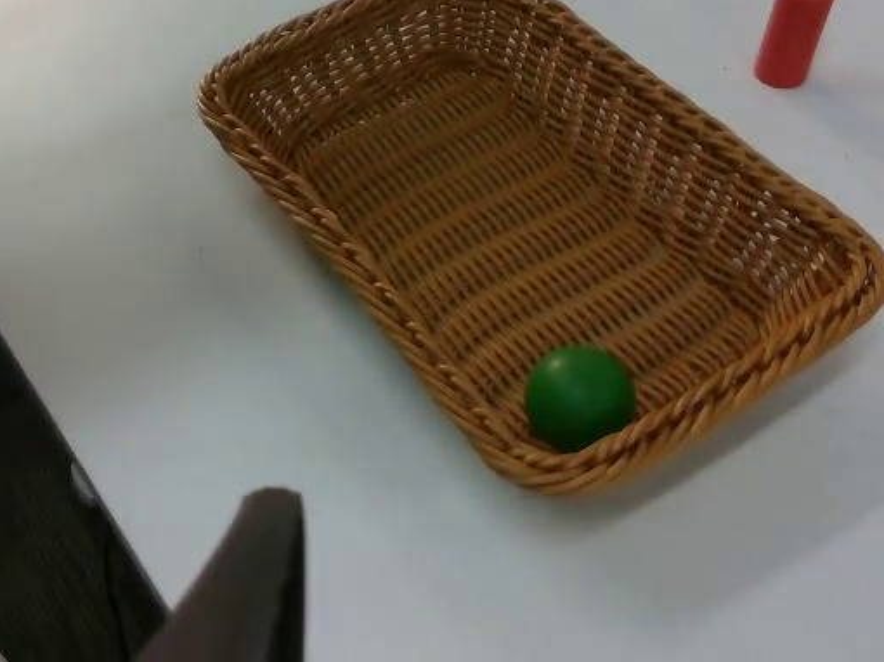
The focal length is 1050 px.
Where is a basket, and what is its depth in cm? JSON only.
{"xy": [515, 194], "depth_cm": 54.0}
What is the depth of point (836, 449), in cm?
44.5
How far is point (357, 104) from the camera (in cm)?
58.1
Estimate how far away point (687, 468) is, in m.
0.440
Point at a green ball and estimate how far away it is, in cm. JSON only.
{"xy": [581, 401], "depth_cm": 41.3}
